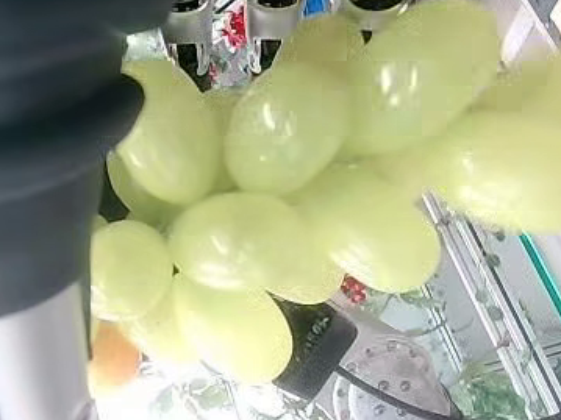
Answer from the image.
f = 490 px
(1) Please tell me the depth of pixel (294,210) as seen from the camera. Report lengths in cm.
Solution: 10.5 centimetres
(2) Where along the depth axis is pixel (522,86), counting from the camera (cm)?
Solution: 10.7 centimetres
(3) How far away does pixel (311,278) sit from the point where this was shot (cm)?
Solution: 10.6 centimetres
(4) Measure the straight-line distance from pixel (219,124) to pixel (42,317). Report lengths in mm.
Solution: 63 millimetres
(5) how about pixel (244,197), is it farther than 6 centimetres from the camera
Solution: yes
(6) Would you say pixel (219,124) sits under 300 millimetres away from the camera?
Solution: yes
